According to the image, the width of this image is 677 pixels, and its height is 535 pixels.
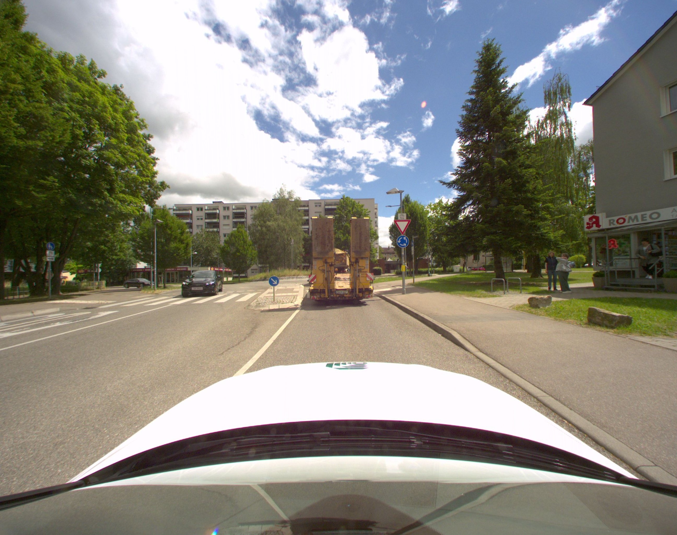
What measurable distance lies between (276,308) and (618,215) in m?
16.9

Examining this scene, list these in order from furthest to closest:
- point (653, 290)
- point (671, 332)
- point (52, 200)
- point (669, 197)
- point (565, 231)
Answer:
point (565, 231)
point (52, 200)
point (669, 197)
point (653, 290)
point (671, 332)

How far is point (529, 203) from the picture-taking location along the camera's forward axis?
1519 centimetres

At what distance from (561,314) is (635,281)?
25.1 ft

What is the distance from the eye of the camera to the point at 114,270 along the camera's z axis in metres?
49.9

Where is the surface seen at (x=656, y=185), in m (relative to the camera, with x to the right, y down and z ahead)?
(13.89, -3.52, 11.24)

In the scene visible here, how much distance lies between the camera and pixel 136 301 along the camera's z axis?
1360 cm

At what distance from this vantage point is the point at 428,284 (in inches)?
662

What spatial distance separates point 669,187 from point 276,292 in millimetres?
19497

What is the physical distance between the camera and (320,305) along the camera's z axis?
10387mm

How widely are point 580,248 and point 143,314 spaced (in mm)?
28152

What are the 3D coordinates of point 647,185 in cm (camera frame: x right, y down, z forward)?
(1384, -360, 1150)

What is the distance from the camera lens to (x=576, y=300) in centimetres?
830

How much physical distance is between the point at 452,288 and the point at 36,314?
17.6 m

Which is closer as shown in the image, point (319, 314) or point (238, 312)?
point (319, 314)

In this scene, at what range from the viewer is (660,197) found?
36.5ft

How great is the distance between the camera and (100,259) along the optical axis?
27.8m

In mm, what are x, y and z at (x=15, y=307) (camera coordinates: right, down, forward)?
(-13727, 1704, 10622)

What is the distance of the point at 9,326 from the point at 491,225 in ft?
67.2

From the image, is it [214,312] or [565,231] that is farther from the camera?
[565,231]

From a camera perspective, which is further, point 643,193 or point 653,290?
point 643,193

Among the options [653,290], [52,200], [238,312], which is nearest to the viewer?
[238,312]

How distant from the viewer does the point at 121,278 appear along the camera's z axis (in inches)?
2216
